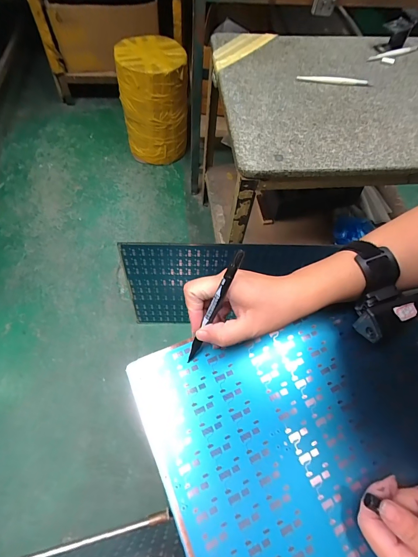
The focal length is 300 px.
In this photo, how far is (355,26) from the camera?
1.037 m

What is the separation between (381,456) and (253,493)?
0.128m

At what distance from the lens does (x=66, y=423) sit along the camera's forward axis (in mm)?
731

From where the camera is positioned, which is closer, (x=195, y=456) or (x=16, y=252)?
(x=195, y=456)

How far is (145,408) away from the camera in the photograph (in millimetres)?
302

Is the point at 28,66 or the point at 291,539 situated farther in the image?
the point at 28,66

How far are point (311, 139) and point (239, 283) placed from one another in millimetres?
334

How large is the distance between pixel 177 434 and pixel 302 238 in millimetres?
661

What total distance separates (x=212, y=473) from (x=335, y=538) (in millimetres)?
117

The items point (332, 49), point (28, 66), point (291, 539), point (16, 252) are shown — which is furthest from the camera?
point (28, 66)

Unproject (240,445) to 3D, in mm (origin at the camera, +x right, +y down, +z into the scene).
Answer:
(30, 158, 297)

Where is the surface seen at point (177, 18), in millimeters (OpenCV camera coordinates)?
(-105, -879, 988)

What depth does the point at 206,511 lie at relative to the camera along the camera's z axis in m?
0.275

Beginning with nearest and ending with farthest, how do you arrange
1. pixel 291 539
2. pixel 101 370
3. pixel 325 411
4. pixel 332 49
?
pixel 291 539, pixel 325 411, pixel 332 49, pixel 101 370

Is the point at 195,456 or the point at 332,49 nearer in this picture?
the point at 195,456

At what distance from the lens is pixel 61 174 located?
106.4 cm

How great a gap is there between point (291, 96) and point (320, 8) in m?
0.243

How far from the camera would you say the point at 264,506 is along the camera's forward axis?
0.280 meters

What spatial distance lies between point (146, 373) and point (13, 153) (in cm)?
115.5

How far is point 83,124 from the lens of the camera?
119.1 centimetres

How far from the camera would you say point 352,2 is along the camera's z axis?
622mm

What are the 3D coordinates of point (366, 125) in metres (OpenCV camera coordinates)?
(0.268, -0.262, 0.510)

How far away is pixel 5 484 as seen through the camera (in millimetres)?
670
